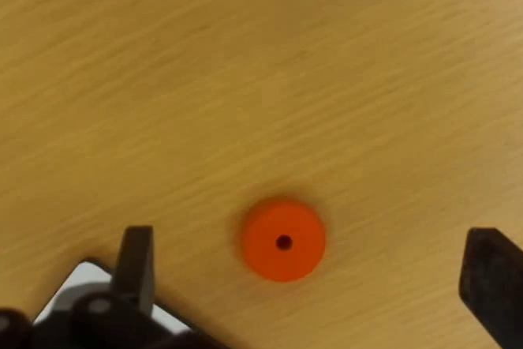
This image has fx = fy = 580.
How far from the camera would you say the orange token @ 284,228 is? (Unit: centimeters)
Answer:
24.7 centimeters
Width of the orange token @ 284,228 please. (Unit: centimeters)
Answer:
3.7 centimeters
